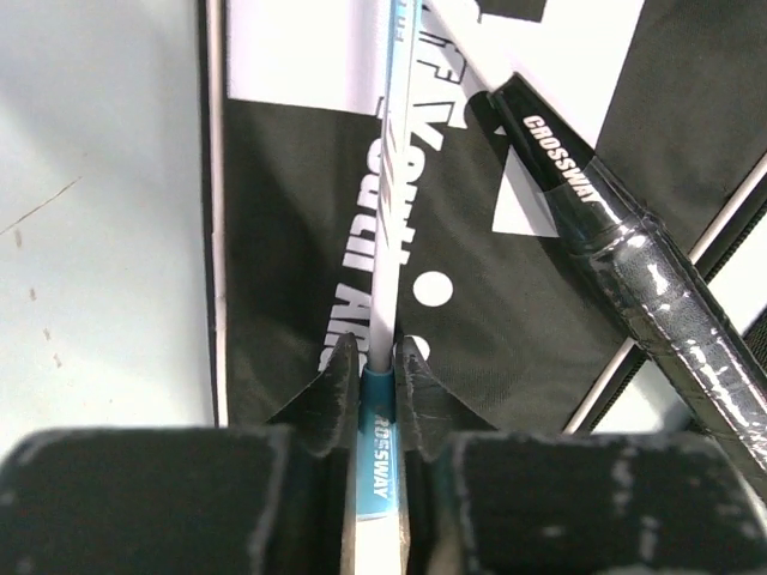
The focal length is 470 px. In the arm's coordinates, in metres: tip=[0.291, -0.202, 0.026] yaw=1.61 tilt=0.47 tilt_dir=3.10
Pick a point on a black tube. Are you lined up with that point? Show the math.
Black tube: at (621, 246)
Spot straight below the gripper: (381, 340)
Offset right in the picture ≈ 0.063 m
Offset up in the picture ≈ 0.037 m
Picture right, in the arm's axes = (cos(yaw), sin(yaw)) = (cos(1.61), sin(1.61)) = (-0.039, 0.999)
Picture up, in the arm's axes = (-sin(yaw), cos(yaw)) = (-0.999, -0.039)
Move = offset right × picture right + offset up × picture up = 0.063 × (-0.039, 0.999) + 0.037 × (-0.999, -0.039) = (-0.039, 0.061) m
Target = tip + move = (0.291, -0.202) + (-0.039, 0.061) = (0.252, -0.141) m
Length of the move = √((-0.039)² + 0.061²) = 0.072 m
Lined up (within 0.02 m)? 0.072 ≥ 0.02, so no
